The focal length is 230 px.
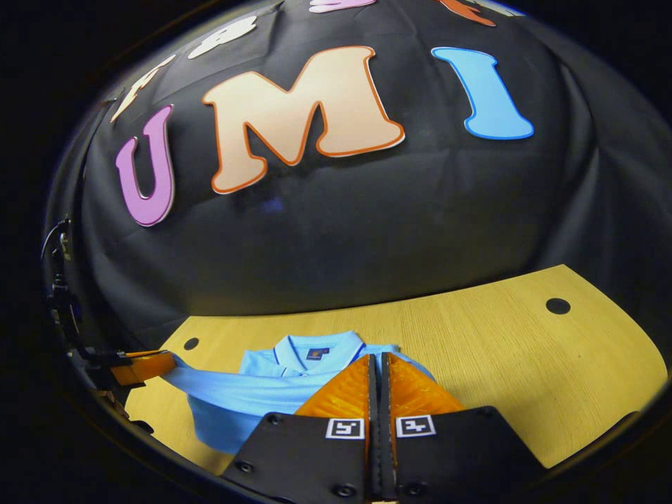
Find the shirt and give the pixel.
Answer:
[257, 392]

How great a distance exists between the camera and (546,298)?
28.8 centimetres

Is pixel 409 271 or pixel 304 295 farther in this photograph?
pixel 304 295

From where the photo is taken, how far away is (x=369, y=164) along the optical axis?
34.7cm

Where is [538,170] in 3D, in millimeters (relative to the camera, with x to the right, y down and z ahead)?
(419, -210, 298)

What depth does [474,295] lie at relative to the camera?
1.286 ft

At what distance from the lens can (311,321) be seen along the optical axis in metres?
0.470

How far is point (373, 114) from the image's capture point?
1.017ft

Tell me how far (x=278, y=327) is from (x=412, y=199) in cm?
41.6

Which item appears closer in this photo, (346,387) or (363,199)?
(346,387)

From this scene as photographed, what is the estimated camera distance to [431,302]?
419 millimetres

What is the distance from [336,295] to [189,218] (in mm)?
376

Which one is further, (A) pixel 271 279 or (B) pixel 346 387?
(A) pixel 271 279

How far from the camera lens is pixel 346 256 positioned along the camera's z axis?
42.3cm

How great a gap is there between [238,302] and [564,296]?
75.3cm

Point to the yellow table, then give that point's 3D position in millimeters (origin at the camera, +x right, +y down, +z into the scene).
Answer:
(523, 371), at (254, 196, 186)

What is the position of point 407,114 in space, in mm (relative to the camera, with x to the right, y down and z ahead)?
(110, -274, 305)

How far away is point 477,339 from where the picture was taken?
0.934 feet

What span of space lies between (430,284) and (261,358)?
0.390 meters
